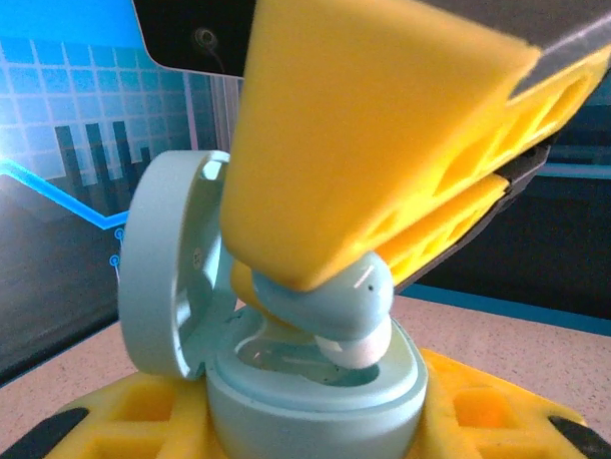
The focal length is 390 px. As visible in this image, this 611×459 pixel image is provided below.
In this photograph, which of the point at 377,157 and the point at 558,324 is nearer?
the point at 377,157

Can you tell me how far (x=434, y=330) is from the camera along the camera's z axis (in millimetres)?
543

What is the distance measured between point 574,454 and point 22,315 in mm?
620

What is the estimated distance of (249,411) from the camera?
2.11 inches

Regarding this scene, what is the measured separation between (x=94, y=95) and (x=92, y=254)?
0.758 ft

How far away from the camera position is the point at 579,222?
1.773ft

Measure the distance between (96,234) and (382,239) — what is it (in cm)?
62.6

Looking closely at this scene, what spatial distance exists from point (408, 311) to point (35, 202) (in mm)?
540

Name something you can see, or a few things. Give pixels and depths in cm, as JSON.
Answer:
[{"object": "light teal earbud", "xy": [340, 310], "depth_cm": 5.0}, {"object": "light teal charging case", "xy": [316, 405], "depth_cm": 5.3}]

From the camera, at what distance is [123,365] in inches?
19.82

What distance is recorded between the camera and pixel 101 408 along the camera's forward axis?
0.061 meters

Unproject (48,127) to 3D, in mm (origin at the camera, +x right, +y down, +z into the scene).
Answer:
(-338, -134, 512)

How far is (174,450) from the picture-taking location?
52mm

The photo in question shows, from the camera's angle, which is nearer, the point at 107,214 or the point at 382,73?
the point at 382,73

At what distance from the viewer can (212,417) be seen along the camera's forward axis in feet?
0.198

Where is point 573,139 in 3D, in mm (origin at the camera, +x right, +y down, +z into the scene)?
(363, -121, 517)

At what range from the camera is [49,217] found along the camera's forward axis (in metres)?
0.527

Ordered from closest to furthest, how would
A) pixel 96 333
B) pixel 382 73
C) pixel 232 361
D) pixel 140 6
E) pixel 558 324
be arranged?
pixel 382 73 → pixel 232 361 → pixel 140 6 → pixel 558 324 → pixel 96 333
